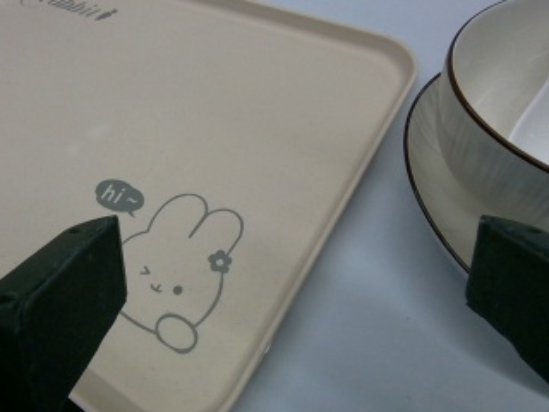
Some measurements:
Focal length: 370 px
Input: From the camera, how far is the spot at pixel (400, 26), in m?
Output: 0.272 meters
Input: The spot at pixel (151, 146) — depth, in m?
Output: 0.221 meters
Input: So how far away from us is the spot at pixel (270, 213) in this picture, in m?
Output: 0.191 meters
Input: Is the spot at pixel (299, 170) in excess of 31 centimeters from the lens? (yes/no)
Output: no
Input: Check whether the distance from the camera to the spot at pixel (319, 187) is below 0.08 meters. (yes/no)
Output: no
